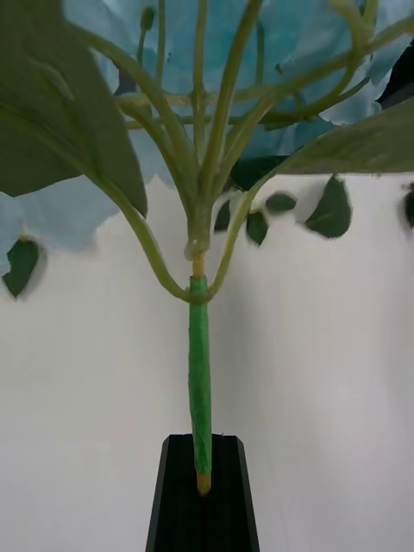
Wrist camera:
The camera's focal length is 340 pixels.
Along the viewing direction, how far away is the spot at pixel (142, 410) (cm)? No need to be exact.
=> 33 centimetres.
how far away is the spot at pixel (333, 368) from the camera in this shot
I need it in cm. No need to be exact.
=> 42 centimetres.
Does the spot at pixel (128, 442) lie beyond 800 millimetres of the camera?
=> No.
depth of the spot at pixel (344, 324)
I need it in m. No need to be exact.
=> 0.44 metres.
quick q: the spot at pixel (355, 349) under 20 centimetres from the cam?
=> No.
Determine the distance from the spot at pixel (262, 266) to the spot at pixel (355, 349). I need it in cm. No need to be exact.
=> 17 centimetres.
